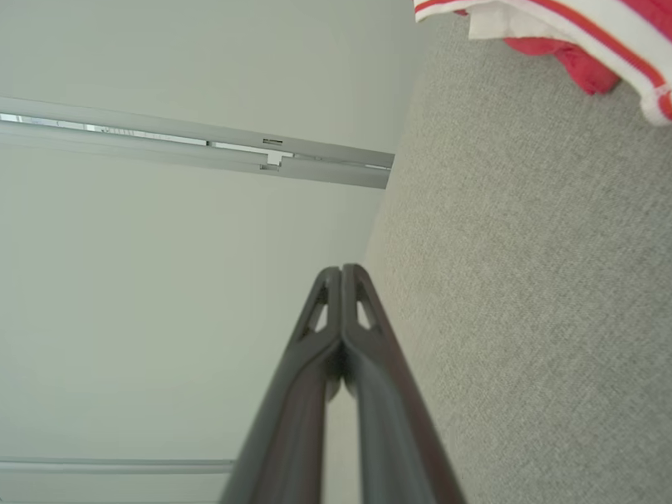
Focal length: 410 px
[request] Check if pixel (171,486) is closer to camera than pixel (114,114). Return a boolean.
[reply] false
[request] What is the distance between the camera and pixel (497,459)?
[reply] 211 mm
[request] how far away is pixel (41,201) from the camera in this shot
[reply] 615 mm
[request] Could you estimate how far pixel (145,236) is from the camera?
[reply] 669 mm
